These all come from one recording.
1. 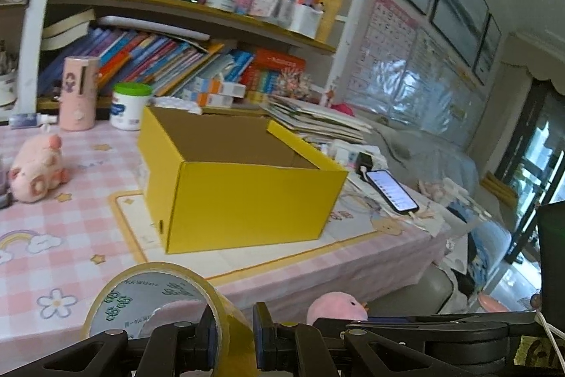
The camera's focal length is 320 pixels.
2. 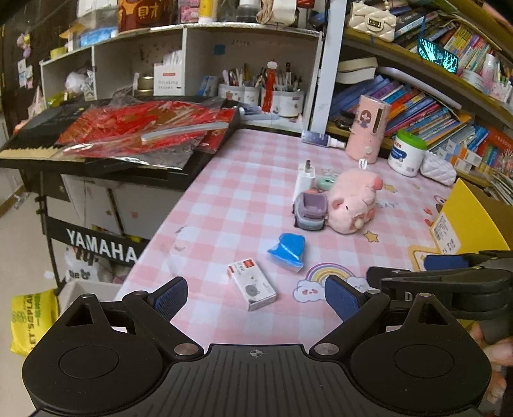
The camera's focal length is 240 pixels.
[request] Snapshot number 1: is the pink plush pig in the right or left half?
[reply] left
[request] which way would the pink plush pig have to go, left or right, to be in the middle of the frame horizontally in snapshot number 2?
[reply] left
